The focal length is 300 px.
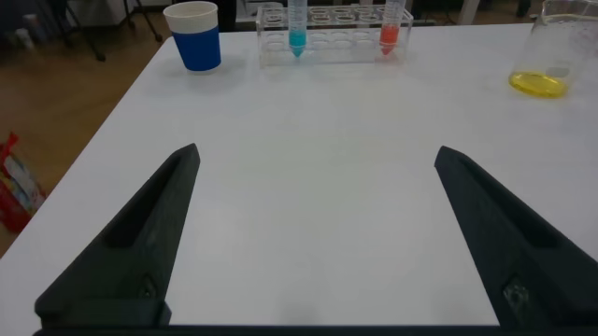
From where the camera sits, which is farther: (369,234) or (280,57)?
(280,57)

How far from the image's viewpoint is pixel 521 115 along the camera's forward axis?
38.5cm

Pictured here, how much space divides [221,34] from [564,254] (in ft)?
2.08

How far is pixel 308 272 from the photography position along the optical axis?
9.40 inches

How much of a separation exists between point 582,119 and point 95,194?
576 millimetres

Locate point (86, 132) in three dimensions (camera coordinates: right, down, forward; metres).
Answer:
(-1.112, -0.188, 1.603)

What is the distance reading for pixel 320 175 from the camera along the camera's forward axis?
314 mm

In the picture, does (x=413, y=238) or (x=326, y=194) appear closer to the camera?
(x=413, y=238)

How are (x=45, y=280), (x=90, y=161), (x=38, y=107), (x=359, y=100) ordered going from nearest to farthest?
(x=45, y=280)
(x=90, y=161)
(x=359, y=100)
(x=38, y=107)

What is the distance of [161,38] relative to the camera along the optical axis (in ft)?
8.31

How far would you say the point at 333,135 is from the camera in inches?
14.25

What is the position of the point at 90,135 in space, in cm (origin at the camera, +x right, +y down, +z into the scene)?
(-107.3, -16.5, 157.6)

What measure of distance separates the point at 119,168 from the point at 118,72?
7.116ft

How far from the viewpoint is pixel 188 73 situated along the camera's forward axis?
48.3 centimetres

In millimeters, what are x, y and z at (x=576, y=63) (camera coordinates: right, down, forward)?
(355, -131, 376)

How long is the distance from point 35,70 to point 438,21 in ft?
10.78

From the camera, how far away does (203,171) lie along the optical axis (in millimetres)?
323

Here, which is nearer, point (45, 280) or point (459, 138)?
point (45, 280)

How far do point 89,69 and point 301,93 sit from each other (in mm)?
2336

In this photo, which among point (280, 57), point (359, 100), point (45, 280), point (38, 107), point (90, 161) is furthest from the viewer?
point (38, 107)

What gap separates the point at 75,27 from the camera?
269.8cm

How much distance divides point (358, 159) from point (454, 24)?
2976 mm

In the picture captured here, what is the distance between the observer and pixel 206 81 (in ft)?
1.52
